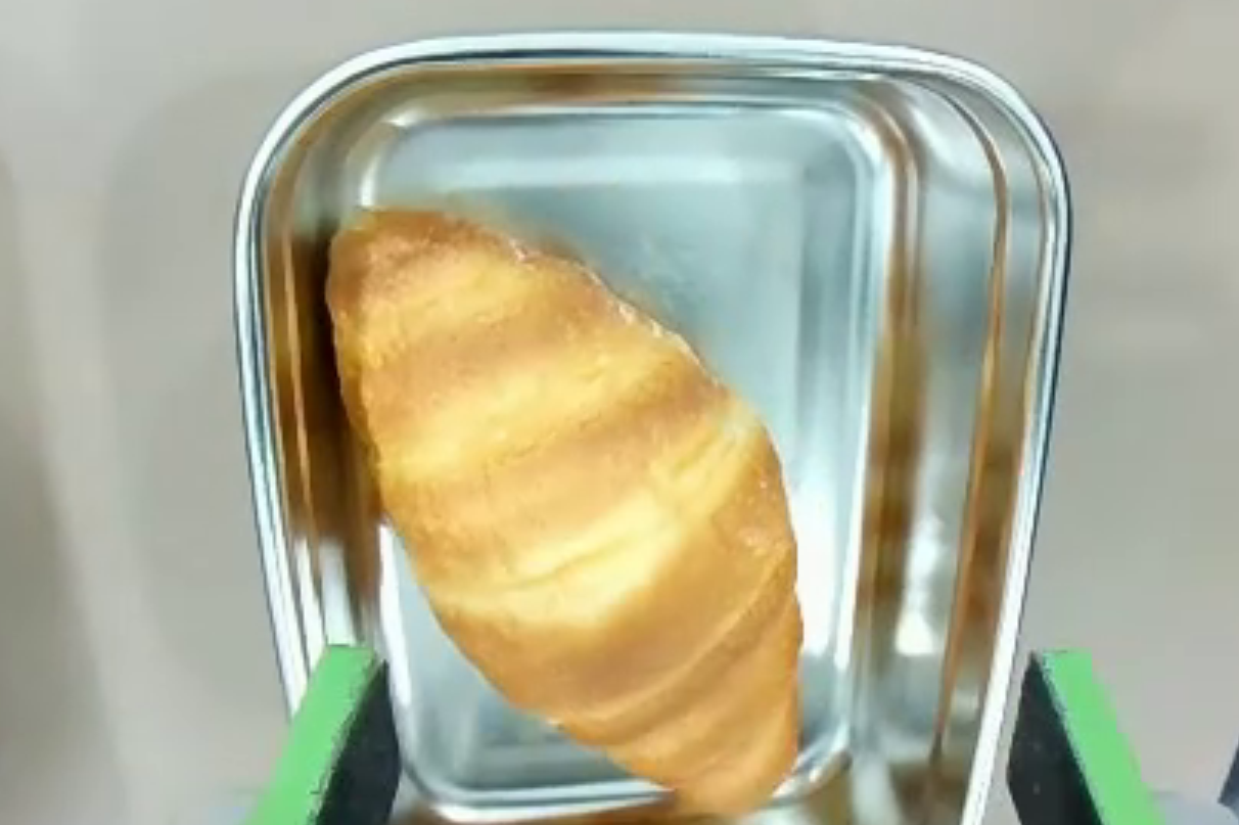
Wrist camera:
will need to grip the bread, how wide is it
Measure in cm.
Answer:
6.5
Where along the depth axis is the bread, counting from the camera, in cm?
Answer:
17.6
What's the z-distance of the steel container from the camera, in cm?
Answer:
18.3
